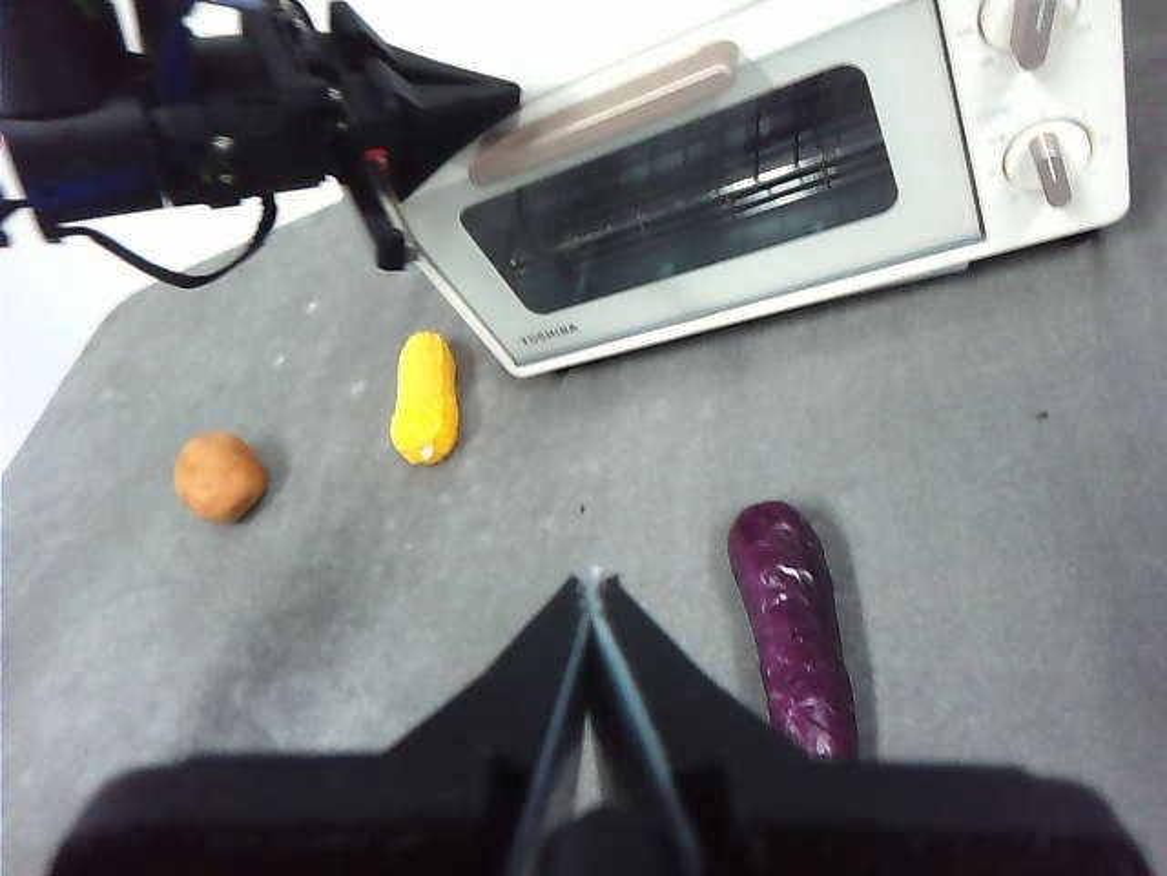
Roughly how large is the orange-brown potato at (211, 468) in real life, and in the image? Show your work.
Actual size ≈ 7.3 cm
Edges: (186, 443), (253, 510)
Apparent size = √((253 - 186)² + (510 - 443)²) = 95 px
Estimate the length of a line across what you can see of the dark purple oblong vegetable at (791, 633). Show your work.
Actual size ≈ 3.5 cm
Edges: (755, 643), (837, 622)
Apparent size = √((837 - 755)² + (643 - 622)²) = 85 px
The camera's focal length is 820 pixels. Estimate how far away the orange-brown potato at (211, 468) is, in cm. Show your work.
Depth = focal length · actual size / apparent size = 820 · 7.3 / 95 = 63.0 cm
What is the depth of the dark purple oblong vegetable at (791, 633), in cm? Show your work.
Depth = focal length · actual size / apparent size = 820 · 3.5 / 85 = 33.8 cm
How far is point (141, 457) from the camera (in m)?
0.78
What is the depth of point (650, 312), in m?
0.49
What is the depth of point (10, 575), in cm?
76.1
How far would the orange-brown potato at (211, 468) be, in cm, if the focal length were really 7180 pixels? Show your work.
Depth = focal length · actual size / apparent size = 7180 · 7.3 / 95 = 551.7 cm
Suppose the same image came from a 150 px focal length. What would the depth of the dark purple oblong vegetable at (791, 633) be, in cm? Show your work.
Depth = focal length · actual size / apparent size = 150 · 3.5 / 85 = 6.2 cm
